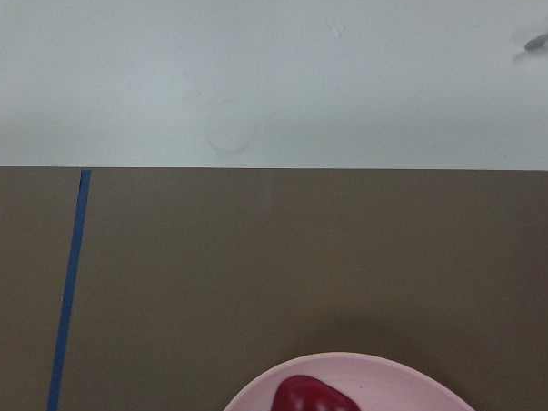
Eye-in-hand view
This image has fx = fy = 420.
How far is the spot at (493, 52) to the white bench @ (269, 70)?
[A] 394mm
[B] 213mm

B

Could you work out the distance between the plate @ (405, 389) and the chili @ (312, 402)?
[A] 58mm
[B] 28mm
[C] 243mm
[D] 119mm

A

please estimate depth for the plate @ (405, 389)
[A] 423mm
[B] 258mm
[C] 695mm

B

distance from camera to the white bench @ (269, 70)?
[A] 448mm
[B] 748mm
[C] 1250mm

A

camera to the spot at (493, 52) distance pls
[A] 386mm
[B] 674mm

A

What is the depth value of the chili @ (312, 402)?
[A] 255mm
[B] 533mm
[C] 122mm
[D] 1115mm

A

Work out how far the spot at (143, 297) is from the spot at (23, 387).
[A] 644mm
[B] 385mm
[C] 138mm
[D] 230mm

C

